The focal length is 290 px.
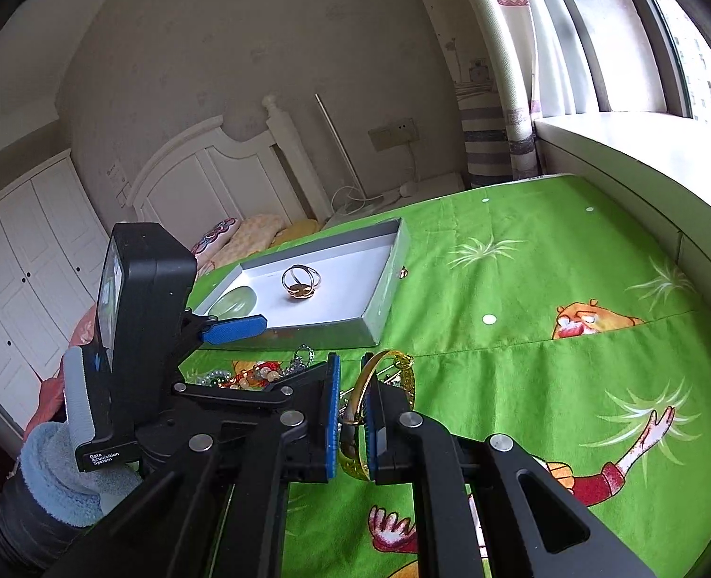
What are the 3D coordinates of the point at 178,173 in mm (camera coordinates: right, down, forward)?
(-916, -603, 1222)

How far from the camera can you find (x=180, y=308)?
9.6cm

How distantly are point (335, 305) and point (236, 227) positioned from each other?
1.05 meters

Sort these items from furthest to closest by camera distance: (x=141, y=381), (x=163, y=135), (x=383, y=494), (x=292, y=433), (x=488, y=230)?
(x=163, y=135)
(x=488, y=230)
(x=383, y=494)
(x=141, y=381)
(x=292, y=433)

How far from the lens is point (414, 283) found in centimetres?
26.9

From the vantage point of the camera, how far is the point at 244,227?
117.2 centimetres

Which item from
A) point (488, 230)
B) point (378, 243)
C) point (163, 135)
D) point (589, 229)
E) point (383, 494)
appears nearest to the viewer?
point (383, 494)

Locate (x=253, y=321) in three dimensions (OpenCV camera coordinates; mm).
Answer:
(-85, 27, 231)

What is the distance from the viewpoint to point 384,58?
78.9cm

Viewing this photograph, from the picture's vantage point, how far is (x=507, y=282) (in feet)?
0.71

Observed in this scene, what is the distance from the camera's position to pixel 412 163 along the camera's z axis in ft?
3.33

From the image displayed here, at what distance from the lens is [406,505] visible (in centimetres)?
11.5

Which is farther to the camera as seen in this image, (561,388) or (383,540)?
(561,388)

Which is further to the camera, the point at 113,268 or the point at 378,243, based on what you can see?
the point at 378,243

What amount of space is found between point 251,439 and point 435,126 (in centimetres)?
109.7

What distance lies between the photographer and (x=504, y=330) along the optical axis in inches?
7.00

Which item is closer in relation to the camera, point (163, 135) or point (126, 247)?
point (126, 247)

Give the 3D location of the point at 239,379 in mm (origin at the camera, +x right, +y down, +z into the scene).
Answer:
(-109, 85, 250)

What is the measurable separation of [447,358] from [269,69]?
1.23 m

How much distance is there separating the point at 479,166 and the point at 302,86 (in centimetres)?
74.5

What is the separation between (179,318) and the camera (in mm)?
97

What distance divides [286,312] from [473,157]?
0.65 m

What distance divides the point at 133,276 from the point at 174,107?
157.2cm
